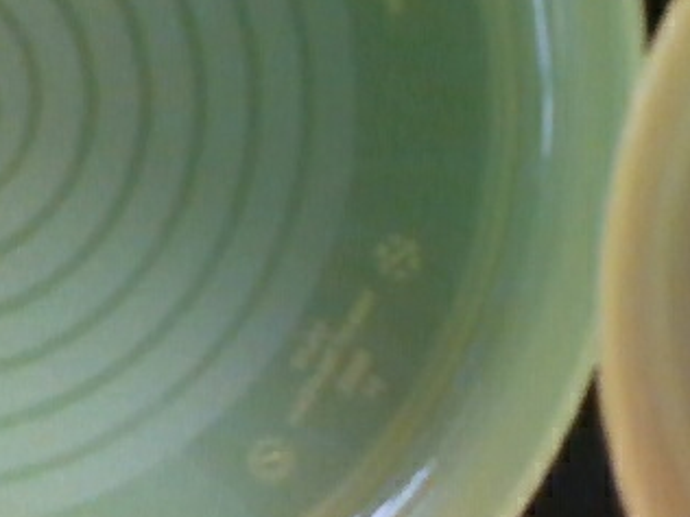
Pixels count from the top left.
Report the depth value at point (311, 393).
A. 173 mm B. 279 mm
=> A
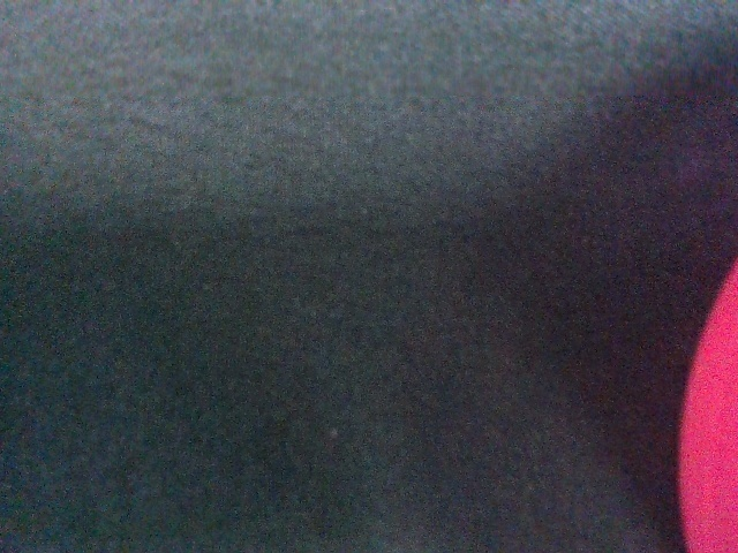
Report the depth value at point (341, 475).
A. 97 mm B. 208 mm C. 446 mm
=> A
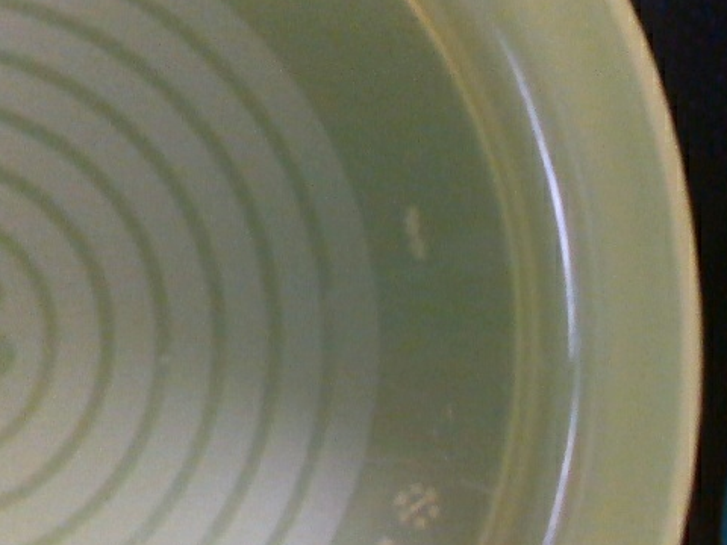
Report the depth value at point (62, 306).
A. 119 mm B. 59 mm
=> A
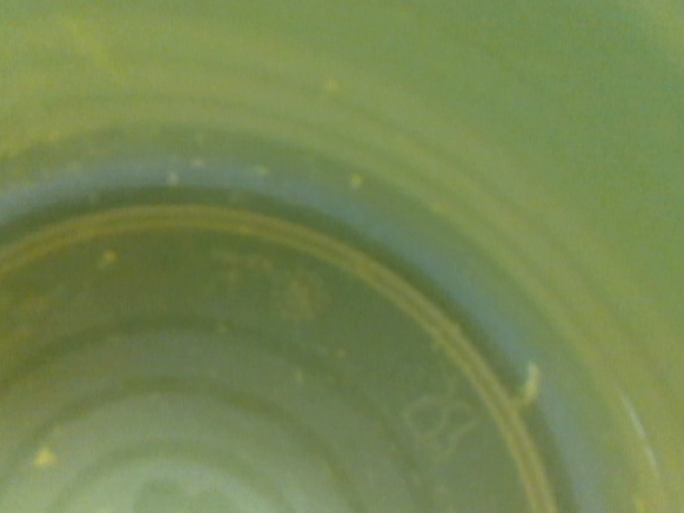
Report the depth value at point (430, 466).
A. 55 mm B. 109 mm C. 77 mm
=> C
